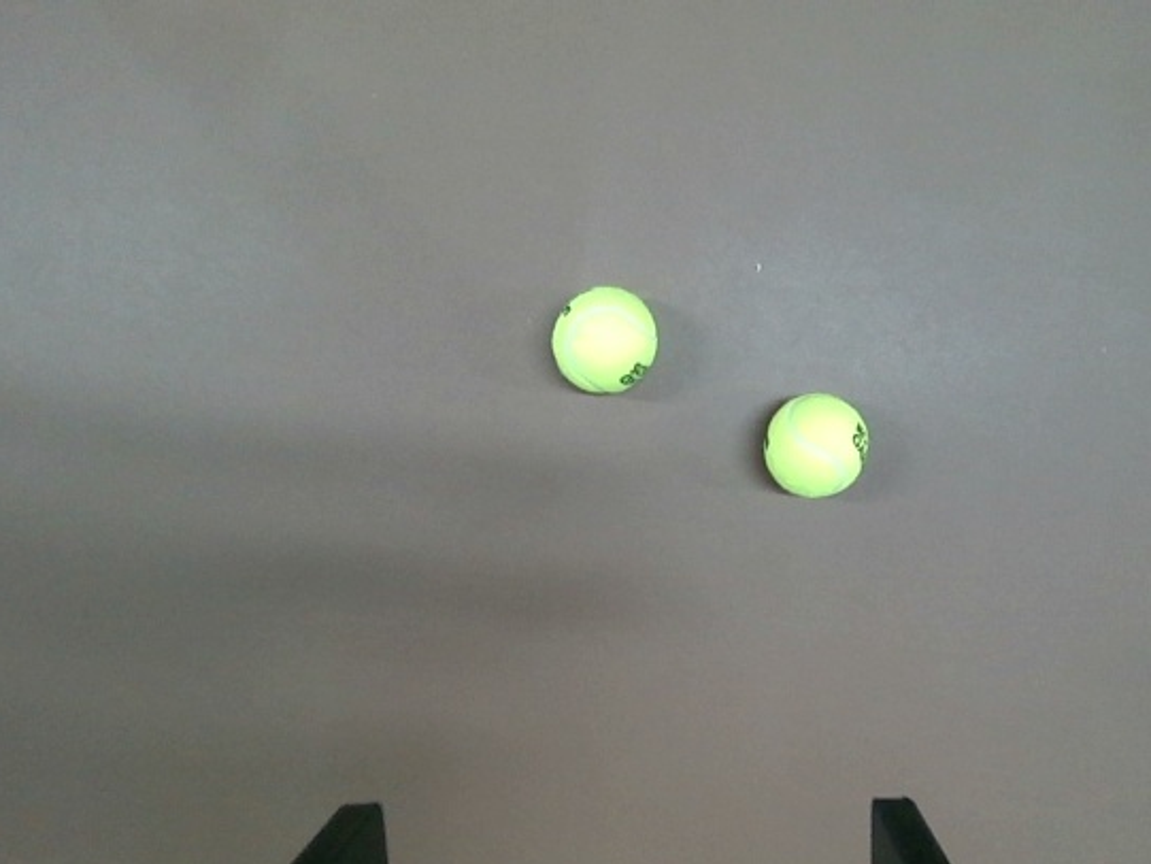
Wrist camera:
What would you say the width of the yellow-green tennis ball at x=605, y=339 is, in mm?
The true width of the yellow-green tennis ball at x=605, y=339 is 65 millimeters.
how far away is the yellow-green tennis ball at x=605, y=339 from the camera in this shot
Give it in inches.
The yellow-green tennis ball at x=605, y=339 has a depth from the camera of 20.0 inches.
